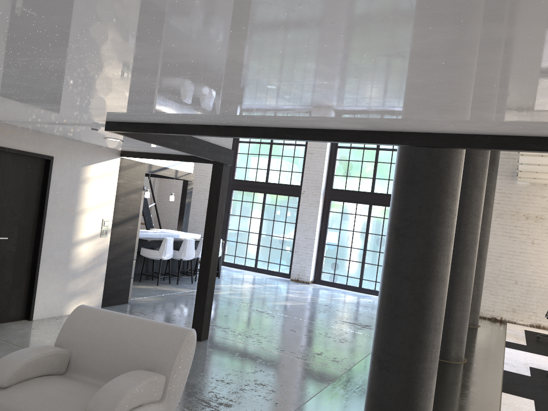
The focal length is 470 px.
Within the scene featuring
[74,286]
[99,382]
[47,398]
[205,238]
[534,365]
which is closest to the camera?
[47,398]

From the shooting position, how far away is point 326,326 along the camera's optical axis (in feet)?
24.8

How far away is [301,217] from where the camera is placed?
1235 cm

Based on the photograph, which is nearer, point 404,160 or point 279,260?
point 404,160

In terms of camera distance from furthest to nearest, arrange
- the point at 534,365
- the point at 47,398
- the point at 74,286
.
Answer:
1. the point at 534,365
2. the point at 74,286
3. the point at 47,398

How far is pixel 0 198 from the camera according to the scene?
17.5 feet

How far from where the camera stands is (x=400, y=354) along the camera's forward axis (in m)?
3.63

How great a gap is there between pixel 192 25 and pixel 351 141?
1688mm

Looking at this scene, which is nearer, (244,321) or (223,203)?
(223,203)

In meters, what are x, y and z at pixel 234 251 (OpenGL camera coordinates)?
(-1.14, -1.12, -13.59)

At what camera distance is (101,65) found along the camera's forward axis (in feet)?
7.68

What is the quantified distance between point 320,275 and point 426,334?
872cm

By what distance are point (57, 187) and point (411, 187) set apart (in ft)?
14.3

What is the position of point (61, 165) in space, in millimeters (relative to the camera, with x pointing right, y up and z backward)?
(-2650, 596, -5927)

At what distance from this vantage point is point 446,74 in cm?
183

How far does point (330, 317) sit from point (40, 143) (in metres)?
5.30

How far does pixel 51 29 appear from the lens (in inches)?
74.7

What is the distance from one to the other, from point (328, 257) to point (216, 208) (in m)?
6.91

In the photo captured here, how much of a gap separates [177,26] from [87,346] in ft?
8.32

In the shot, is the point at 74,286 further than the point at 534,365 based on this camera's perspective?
No

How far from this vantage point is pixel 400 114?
2.55 meters

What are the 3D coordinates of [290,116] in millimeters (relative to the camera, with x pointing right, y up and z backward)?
(105, 602, -2961)

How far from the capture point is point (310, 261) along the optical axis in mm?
12165
